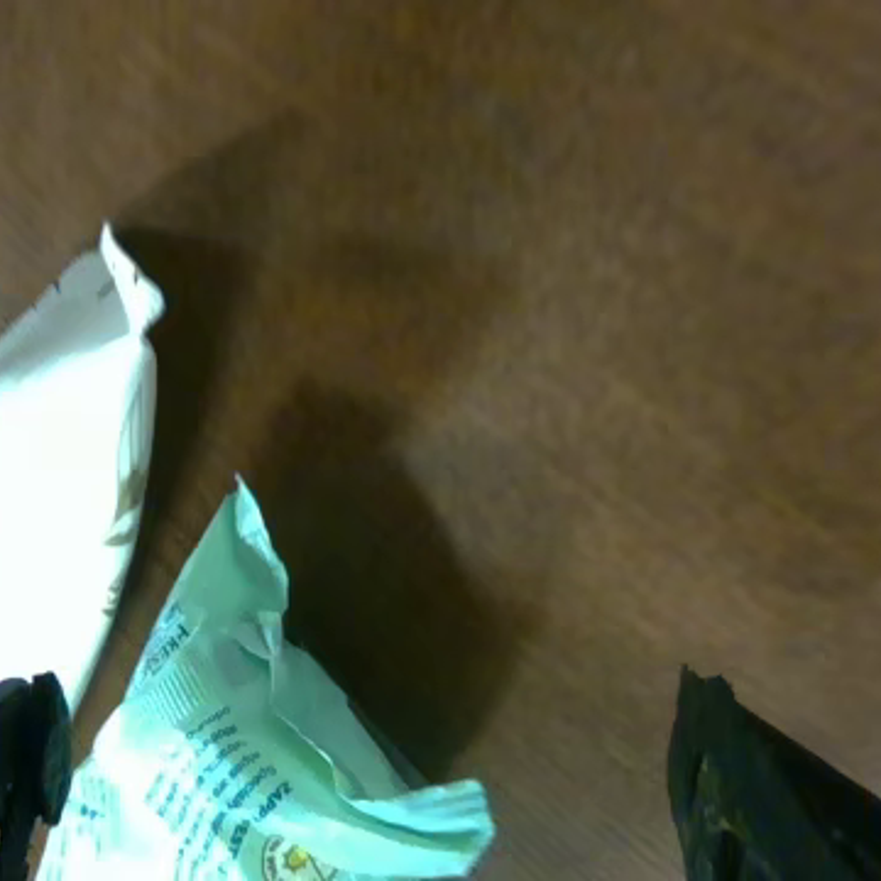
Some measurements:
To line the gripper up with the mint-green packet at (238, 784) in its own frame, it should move 1.6 cm to the left and 2.2 cm down.
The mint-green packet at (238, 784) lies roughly 2.9 cm from the fingertips.
